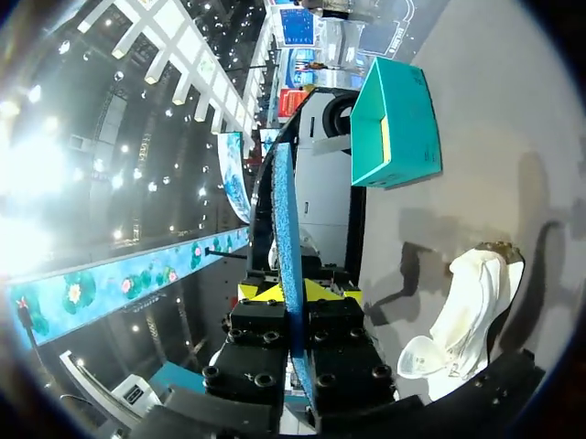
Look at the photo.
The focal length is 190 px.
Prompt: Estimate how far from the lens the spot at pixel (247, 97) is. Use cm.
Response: 709.6 cm

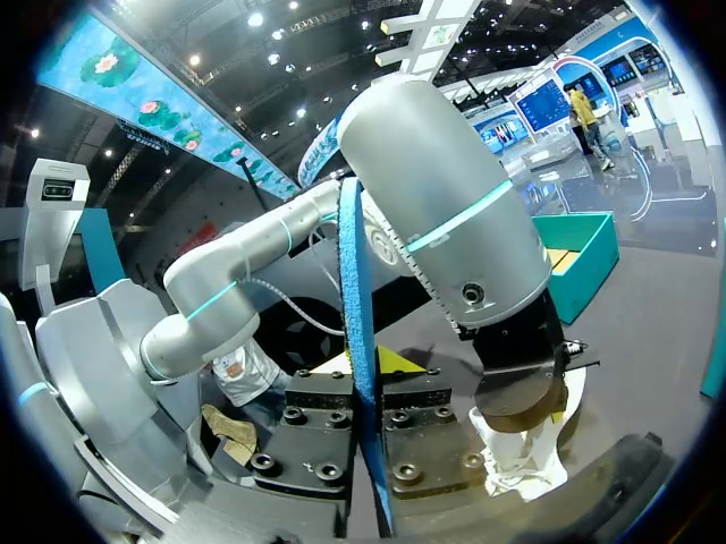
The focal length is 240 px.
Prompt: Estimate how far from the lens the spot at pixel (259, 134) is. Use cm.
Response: 564.0 cm

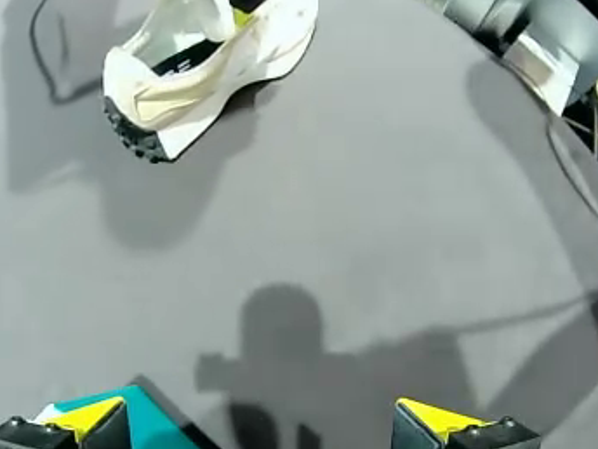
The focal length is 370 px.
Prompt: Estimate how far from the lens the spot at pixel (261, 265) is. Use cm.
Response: 31.8 cm

